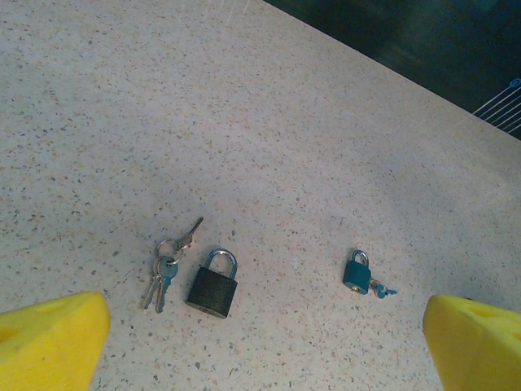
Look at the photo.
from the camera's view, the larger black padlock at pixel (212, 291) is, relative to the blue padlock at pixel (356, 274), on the left.
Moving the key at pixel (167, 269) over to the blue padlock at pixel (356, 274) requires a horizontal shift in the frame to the right.
